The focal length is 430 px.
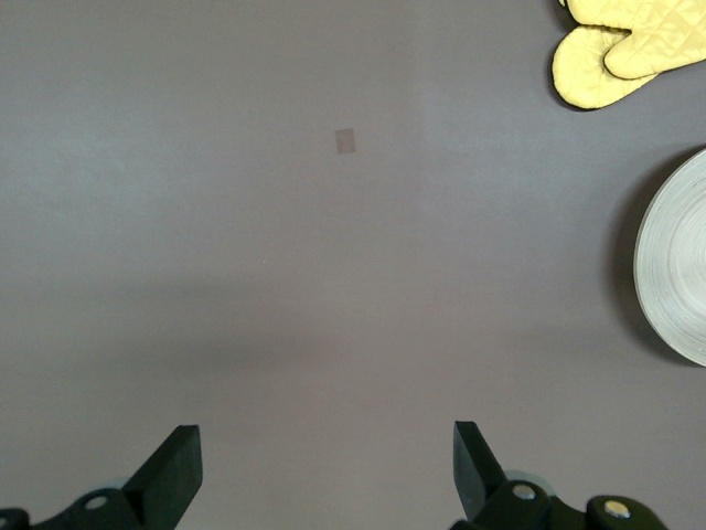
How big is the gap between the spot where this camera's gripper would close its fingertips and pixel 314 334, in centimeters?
41.9

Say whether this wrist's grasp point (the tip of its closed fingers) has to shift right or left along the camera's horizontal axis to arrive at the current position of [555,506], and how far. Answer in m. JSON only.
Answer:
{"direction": "right", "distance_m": 0.058}

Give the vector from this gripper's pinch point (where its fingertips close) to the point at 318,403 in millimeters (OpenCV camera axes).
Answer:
(-43, 124, 430)

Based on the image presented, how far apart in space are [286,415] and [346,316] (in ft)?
0.548

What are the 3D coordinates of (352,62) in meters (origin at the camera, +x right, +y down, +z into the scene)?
(-0.005, -0.259, 0.532)

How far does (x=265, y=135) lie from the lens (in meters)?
0.545

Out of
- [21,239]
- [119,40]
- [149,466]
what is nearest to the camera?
[149,466]

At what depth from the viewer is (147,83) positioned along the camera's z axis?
538 millimetres

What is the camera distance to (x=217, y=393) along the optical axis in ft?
1.949

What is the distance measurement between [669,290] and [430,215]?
0.319 metres

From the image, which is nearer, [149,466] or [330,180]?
[149,466]

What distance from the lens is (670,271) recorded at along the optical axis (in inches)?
21.32

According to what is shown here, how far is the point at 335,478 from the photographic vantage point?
0.611 m

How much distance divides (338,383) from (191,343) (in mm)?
209

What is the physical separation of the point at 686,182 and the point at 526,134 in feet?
0.650

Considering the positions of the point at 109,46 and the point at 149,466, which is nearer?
the point at 149,466

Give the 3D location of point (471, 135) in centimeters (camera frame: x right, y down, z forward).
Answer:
(14.7, -17.1, 54.3)

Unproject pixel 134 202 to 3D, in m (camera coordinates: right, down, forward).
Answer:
(-0.293, -0.089, 0.559)

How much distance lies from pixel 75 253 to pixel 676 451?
876 mm

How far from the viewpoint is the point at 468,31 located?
0.526 m

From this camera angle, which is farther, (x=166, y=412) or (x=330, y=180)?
(x=166, y=412)

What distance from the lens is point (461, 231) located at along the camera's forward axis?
559mm

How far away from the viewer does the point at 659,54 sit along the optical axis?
19.64 inches

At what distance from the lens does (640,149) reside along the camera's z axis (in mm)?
543

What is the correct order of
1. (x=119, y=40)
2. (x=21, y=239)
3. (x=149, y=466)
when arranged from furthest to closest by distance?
(x=21, y=239) → (x=119, y=40) → (x=149, y=466)

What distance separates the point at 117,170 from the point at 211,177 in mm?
124

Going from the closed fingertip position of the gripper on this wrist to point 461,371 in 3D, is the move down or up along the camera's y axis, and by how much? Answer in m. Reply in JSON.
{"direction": "down", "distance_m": 0.077}
